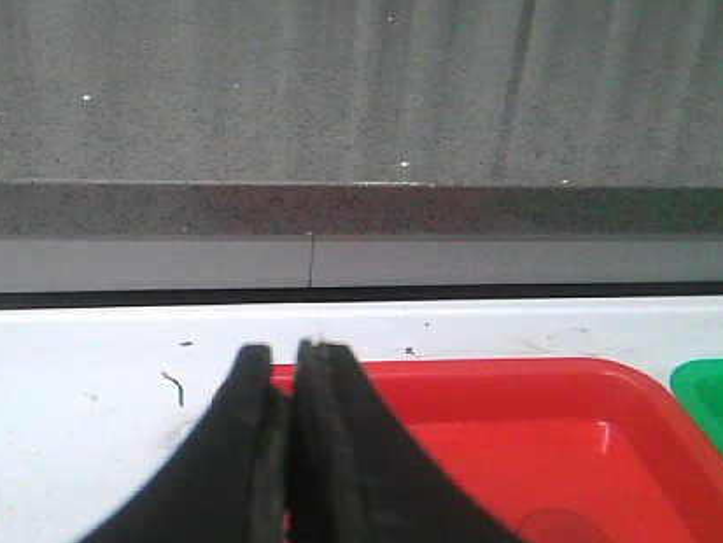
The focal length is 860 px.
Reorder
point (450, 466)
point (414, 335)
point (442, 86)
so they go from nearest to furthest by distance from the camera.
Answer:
1. point (450, 466)
2. point (414, 335)
3. point (442, 86)

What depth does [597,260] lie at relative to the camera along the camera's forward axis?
0.65 meters

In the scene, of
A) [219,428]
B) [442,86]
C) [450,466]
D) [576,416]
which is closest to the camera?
[219,428]

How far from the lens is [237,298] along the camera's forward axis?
0.63m

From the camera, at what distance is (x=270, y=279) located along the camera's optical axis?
61.5cm

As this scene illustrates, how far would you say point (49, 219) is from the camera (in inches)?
21.68

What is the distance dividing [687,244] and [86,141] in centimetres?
44.6

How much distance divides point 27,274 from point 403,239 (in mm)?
262

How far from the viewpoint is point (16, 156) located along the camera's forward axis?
56.3 cm

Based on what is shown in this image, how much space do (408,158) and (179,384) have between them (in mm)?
232

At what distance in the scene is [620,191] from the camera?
2.026 ft

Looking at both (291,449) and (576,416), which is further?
(576,416)

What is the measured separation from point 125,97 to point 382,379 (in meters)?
0.34

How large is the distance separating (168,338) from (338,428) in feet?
1.61

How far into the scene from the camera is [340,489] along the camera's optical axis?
0.09m

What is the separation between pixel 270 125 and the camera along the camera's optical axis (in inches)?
25.94

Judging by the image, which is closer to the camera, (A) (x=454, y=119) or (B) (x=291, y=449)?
(B) (x=291, y=449)

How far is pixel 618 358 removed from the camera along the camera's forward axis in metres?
0.60

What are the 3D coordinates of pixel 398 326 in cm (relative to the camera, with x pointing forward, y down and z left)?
(61.2, 3.9, -2.6)

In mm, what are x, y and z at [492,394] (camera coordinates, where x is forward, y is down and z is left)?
(519, 72, -77)

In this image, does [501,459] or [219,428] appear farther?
[501,459]

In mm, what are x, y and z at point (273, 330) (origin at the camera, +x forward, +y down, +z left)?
(590, 40, 60)

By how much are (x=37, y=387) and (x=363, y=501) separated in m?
0.47
